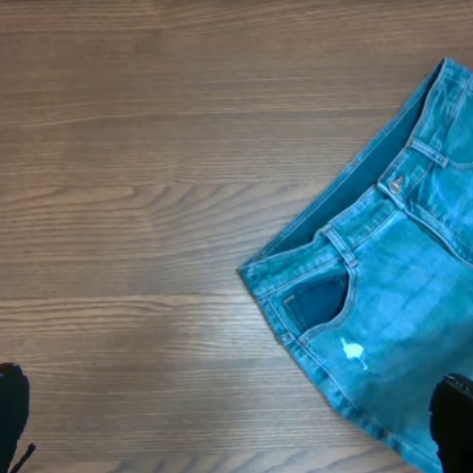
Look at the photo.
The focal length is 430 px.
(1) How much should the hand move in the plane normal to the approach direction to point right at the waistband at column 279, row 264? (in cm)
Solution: 5.0 centimeters to the right, 15.5 centimeters down.
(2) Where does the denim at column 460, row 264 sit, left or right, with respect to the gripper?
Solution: Right.
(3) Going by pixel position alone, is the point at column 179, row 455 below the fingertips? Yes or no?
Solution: Yes.
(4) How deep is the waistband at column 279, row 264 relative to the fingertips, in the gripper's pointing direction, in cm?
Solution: Roughly 32.7 centimeters.
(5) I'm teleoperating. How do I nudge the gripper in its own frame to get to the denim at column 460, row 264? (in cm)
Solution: 24.5 centimeters to the right, 15.4 centimeters down, 32.6 centimeters forward.
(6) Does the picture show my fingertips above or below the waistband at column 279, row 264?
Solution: Below.
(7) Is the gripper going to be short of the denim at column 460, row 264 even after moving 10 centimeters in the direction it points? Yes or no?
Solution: Yes.
